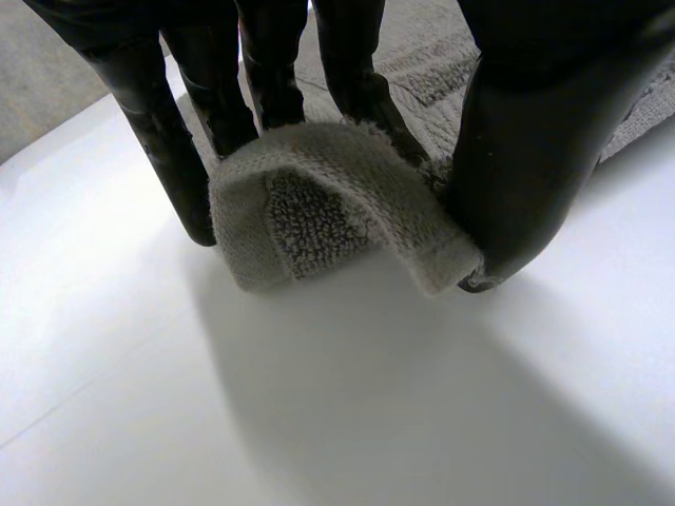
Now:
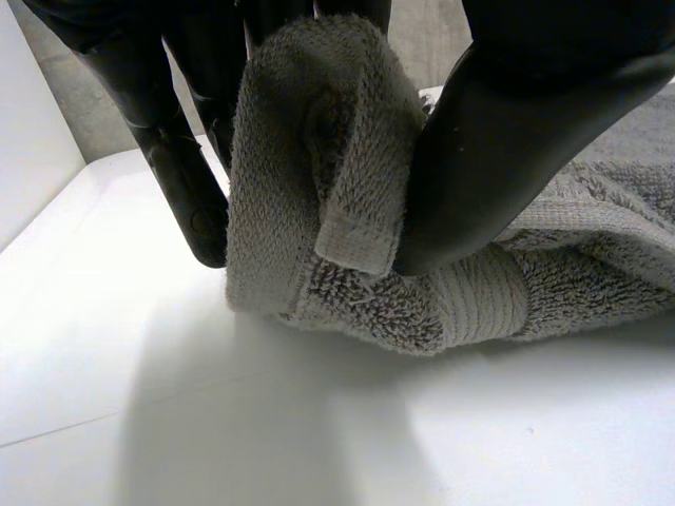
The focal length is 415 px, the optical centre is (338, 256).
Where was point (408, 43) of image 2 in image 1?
out of view
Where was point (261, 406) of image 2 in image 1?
[240, 310]
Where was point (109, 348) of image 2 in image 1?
[69, 326]
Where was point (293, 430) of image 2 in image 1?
[280, 317]
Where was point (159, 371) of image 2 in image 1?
[127, 324]
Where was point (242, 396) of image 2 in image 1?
[218, 310]
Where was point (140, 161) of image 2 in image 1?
[43, 151]
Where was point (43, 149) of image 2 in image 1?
out of view
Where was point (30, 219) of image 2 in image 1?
out of view
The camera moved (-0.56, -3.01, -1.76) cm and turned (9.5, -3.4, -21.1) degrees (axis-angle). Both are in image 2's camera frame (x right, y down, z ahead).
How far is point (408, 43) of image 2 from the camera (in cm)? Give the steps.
In image 1: out of view, so can't triangulate
Estimated depth: about 65.0 cm
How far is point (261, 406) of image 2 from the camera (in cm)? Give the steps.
In image 1: (240, 310)
Lens distortion: small
Without the rotation = (240, 310) rotated by (-9.5, 3.4, 21.1) degrees = (237, 344)
Parallax in y = 344 - 406 = -62 px
Pixels from centre = 344 - 256 = 88 px
Depth = (focal length * move down - pixels from centre * move ahead) / parallax = (415 * (-3.01) - 88 * (-1.76)) / (-62) = (-1249.15 - (-154.88)) / (-62) = -1094.27 / (-62) = 17.6 cm
